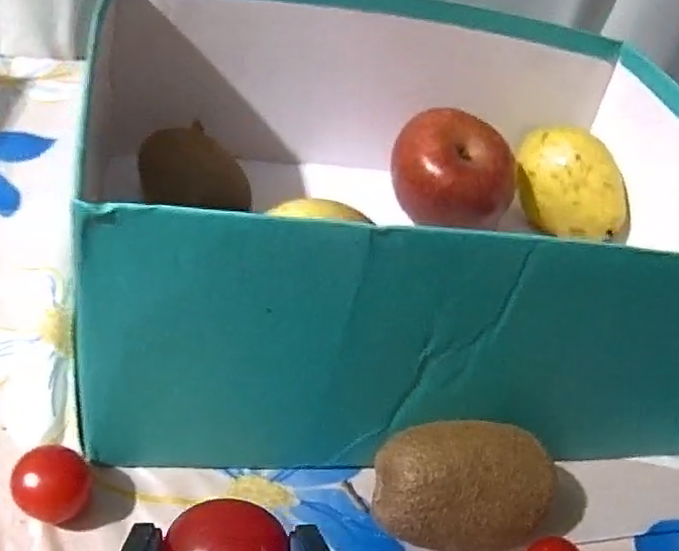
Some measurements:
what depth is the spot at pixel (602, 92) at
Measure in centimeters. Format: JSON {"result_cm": 42.3}
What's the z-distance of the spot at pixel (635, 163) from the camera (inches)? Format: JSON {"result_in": 15.8}
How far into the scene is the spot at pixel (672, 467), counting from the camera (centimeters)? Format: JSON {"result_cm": 30.9}
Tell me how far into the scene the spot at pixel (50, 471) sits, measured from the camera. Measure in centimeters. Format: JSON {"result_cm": 21.8}
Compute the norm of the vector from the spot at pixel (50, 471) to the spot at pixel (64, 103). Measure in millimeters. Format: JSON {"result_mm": 283}
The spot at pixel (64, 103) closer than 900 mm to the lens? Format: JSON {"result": true}
